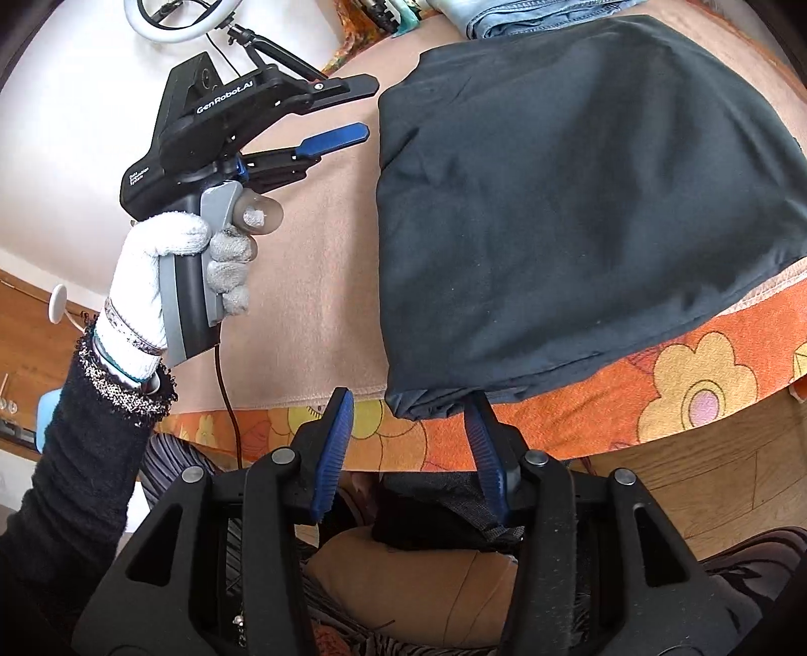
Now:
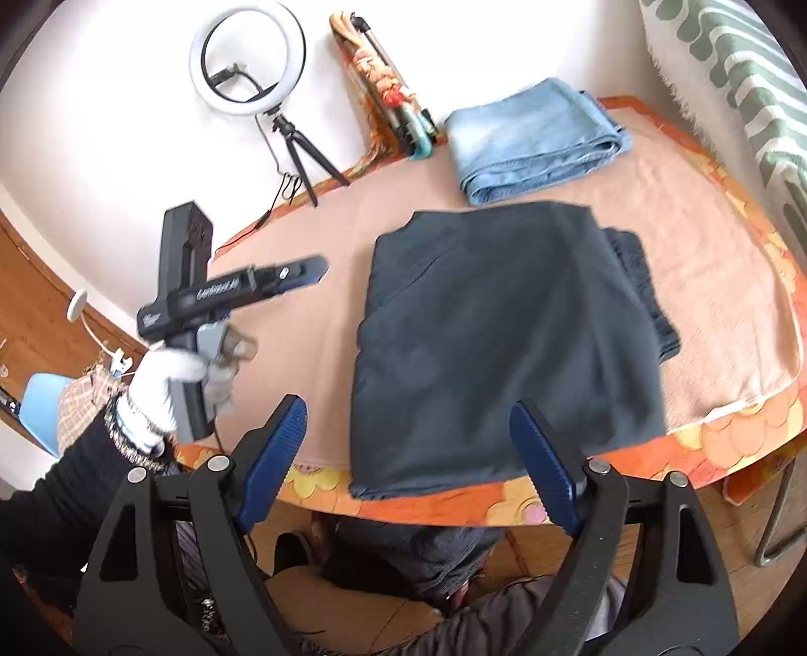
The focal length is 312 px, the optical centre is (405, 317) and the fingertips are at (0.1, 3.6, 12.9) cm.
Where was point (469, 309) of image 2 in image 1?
[536, 107]
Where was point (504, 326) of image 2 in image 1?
[601, 115]
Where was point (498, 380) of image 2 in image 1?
[611, 185]
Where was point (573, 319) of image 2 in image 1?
[691, 92]
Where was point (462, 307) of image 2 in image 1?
[524, 107]
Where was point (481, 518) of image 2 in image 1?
[632, 434]
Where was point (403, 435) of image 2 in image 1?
[472, 300]
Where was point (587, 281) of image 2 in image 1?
[689, 57]
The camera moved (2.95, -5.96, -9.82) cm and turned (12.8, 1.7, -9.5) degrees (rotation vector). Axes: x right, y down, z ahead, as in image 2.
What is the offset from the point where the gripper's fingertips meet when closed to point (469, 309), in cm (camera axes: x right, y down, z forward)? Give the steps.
In image 1: (536, 107)
Lens distortion: too large to triangulate
Depth by eye: about 25.0 cm
Right of the camera = (x - centre x) * depth / focal length = (469 - 405) * 25.0 / 312 = 5.1 cm
Down from the camera = (y - centre y) * depth / focal length = (309 - 317) * 25.0 / 312 = -0.6 cm
Offset = (right, down, depth) - fingertips = (5.1, -0.6, 25.0) - (0.1, 3.6, 12.9) = (5.0, -4.2, 12.1) cm
Between the fingers? no
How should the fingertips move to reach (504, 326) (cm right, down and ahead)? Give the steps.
In image 1: (601, 115)
Lens distortion: too large to triangulate
Depth by eye: about 22.1 cm
Right of the camera: about 7.2 cm
Down from the camera: about 0.6 cm
Offset = (right, down, depth) - fingertips = (7.2, 0.6, 22.1) - (0.1, 3.6, 12.9) = (7.1, -3.0, 9.2) cm
Between the fingers? no
